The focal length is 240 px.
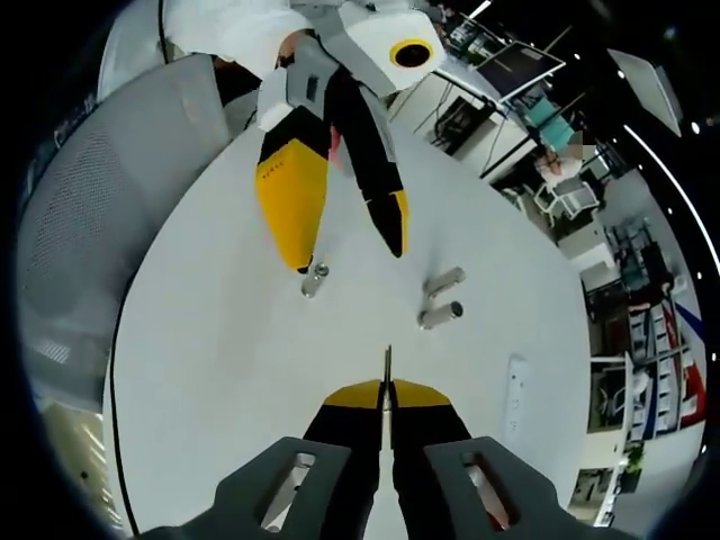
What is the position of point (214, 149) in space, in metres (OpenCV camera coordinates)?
(-0.240, -0.188, 0.257)

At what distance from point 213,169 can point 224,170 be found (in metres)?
0.018

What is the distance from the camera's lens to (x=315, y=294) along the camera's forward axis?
25.7 cm

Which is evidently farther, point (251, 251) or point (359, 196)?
point (359, 196)

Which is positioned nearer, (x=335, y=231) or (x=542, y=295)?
(x=335, y=231)

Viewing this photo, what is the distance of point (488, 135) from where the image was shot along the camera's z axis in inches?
62.90

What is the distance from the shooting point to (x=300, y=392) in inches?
8.40

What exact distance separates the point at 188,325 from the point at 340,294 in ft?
0.580

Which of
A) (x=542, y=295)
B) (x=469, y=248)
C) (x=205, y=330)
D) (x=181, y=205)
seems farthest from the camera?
(x=542, y=295)

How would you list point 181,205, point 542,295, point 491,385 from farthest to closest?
point 542,295
point 491,385
point 181,205

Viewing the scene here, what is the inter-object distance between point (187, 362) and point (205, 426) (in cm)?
6.8

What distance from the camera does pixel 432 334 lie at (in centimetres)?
30.8

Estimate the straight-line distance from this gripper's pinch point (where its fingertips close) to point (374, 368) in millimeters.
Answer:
139

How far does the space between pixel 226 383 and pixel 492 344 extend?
0.380m

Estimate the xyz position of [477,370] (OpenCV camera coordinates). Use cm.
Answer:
(15.6, 14.6, 32.0)

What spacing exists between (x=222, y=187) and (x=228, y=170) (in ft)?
0.106

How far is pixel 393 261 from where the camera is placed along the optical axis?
1.056 feet

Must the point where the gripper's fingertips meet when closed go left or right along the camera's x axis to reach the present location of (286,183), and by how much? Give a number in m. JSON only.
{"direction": "left", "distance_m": 0.035}

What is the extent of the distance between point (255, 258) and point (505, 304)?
42.1 centimetres

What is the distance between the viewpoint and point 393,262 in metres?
0.321

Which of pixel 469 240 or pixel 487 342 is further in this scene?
pixel 469 240

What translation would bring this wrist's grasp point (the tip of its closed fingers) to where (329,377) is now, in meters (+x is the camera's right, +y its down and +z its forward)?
(-0.053, 0.046, 0.106)

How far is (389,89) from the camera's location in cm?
13.6

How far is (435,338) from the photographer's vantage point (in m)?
0.308

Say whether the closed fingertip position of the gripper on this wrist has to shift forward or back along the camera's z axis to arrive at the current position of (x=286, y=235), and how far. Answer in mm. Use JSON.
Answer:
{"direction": "back", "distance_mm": 46}

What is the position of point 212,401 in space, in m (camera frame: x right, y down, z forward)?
(-0.160, 0.123, 0.168)

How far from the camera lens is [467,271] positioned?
38.4 cm
